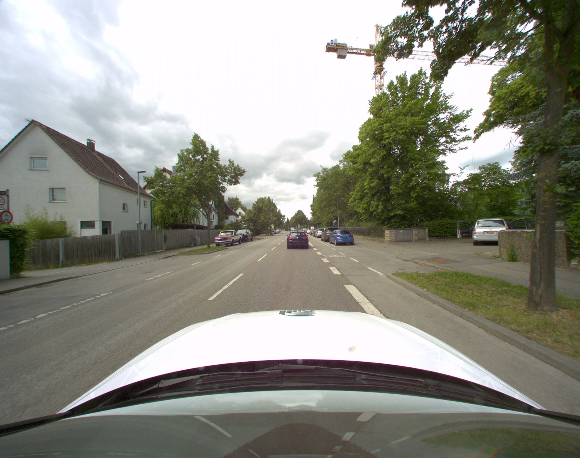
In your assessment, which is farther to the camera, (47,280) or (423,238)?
(423,238)

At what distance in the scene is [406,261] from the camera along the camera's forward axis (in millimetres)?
9724

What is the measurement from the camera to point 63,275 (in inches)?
379

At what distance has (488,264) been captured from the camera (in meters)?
7.58

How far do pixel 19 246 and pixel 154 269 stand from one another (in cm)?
548

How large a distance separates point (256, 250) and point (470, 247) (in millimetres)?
13813

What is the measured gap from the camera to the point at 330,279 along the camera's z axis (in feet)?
21.7

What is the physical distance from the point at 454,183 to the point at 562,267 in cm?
1482

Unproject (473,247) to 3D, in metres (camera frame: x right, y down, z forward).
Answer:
(10.16, 1.09, 12.29)

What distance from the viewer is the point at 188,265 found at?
34.7ft

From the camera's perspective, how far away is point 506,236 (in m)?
7.76

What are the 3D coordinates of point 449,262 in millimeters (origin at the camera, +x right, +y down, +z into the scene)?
(6138, 1366, 8564)

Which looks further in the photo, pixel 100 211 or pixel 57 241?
pixel 100 211

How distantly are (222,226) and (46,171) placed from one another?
25688 mm

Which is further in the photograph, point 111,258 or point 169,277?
point 111,258

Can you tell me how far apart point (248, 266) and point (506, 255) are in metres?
9.71

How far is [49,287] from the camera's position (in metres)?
7.44

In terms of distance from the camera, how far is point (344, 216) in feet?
131

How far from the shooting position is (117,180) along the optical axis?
22142mm

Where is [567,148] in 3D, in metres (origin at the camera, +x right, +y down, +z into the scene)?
(13.00, -3.71, 10.33)

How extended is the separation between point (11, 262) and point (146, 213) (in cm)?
1811

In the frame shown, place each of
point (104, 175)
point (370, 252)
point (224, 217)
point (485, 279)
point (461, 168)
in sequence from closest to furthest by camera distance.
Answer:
point (485, 279) < point (370, 252) < point (461, 168) < point (104, 175) < point (224, 217)

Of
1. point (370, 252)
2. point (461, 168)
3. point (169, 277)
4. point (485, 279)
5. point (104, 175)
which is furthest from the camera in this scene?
point (104, 175)
